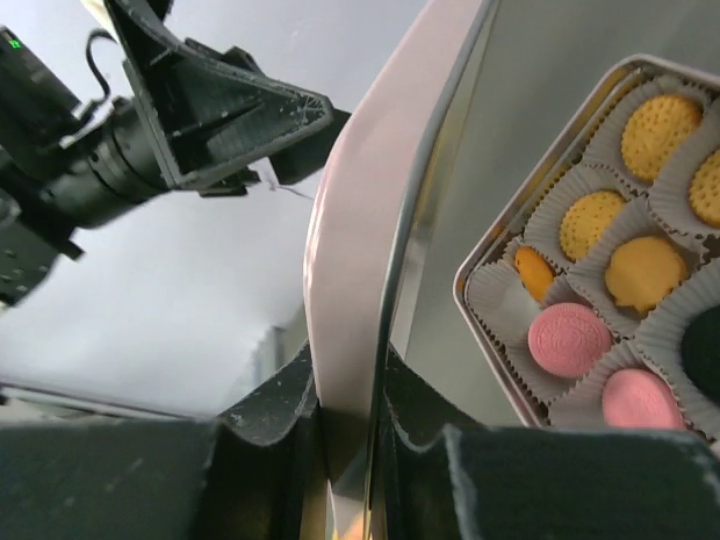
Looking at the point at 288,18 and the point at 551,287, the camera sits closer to the point at 551,287.
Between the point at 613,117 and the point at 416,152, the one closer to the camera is the point at 416,152.
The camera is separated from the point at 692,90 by 238 millimeters.
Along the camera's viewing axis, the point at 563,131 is 279 millimeters out.
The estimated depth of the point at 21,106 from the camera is 260 millimeters.
